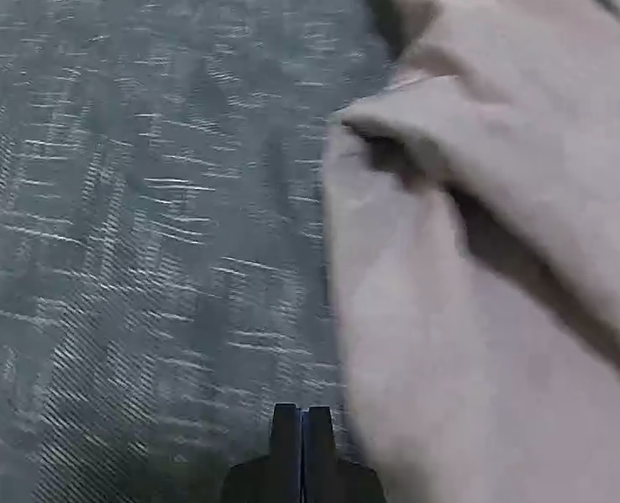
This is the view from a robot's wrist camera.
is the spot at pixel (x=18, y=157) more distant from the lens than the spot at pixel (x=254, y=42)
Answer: No
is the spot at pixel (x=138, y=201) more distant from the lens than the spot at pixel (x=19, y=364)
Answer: Yes
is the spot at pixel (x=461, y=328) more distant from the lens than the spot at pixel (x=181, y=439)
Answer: Yes
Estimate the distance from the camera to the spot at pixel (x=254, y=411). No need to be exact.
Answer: Around 0.12 m
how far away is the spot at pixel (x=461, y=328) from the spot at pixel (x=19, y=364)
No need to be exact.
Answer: Around 0.11 m
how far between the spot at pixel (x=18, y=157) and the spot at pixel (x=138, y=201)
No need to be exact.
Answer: Around 0.04 m
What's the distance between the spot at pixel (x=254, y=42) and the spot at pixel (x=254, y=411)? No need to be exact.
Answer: Around 0.14 m
